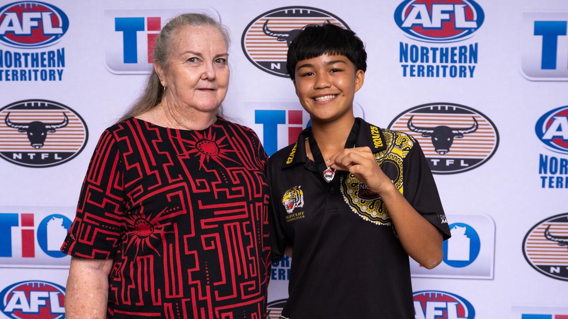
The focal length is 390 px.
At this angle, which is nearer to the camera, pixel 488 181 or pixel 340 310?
pixel 340 310

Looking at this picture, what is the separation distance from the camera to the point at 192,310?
3.02 ft

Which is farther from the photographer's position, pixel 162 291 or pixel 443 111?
pixel 443 111

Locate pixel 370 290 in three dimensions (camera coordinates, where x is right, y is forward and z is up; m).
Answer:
(0.20, 0.92, -0.31)

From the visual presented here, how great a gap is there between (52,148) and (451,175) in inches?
61.6

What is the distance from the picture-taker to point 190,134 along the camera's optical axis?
102 cm

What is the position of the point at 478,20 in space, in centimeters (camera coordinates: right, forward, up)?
(71, 144, 51)

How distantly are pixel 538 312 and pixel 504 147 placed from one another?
64cm

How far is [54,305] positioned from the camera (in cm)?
161

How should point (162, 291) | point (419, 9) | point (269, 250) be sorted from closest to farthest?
point (162, 291), point (269, 250), point (419, 9)

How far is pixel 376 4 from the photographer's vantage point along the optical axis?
145cm

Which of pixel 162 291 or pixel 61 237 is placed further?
pixel 61 237

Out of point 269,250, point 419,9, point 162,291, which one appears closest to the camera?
point 162,291

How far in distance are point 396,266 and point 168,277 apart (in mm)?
541

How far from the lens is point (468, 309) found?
1500 mm

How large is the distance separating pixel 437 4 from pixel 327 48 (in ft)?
2.30

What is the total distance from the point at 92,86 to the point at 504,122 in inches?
62.1

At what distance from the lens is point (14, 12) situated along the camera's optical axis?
61.1 inches

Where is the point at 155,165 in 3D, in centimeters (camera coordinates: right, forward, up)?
(-31, 94, -1)

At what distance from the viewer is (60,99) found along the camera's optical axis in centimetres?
156

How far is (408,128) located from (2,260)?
1713 mm

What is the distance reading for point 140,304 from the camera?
3.00 ft

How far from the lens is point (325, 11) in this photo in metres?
1.46
